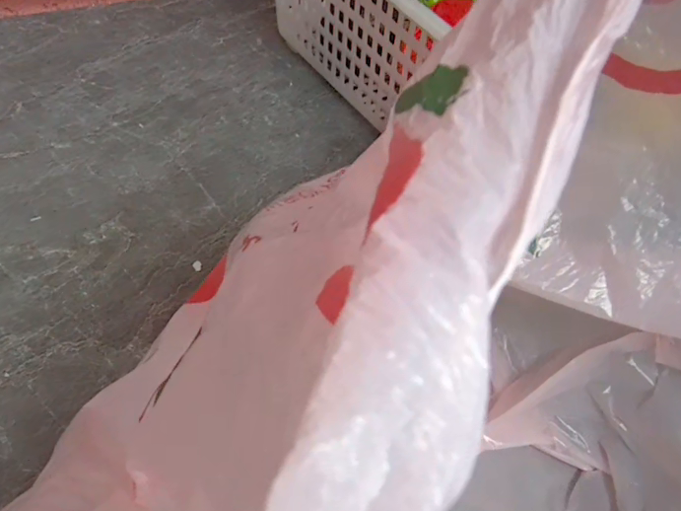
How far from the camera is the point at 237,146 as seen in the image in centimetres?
47.0

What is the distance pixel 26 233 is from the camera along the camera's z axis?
36.4cm

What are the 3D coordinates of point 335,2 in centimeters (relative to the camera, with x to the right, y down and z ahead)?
(-0.9, -15.5, 48.8)

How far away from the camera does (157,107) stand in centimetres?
47.8

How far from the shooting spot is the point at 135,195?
1.343 feet

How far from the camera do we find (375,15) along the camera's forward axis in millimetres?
455

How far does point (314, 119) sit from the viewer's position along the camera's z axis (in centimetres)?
51.5

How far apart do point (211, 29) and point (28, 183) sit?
23.4cm

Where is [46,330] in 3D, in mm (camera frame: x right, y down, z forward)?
(-152, 36, 322)

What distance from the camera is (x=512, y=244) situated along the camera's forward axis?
0.10 meters

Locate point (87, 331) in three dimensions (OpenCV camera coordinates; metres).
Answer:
(-0.132, 0.037, 0.328)

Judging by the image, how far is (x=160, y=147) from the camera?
17.66 inches

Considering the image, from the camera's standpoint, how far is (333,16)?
49.9 cm
